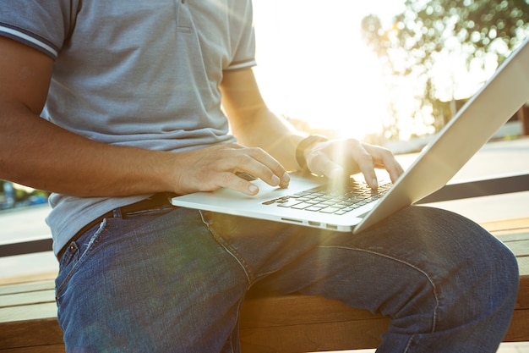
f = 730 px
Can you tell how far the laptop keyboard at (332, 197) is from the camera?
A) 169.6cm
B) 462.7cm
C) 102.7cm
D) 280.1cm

C) 102.7cm

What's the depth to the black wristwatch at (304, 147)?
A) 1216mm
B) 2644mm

A) 1216mm

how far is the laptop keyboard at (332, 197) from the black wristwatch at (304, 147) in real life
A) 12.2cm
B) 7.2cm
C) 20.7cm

C) 20.7cm

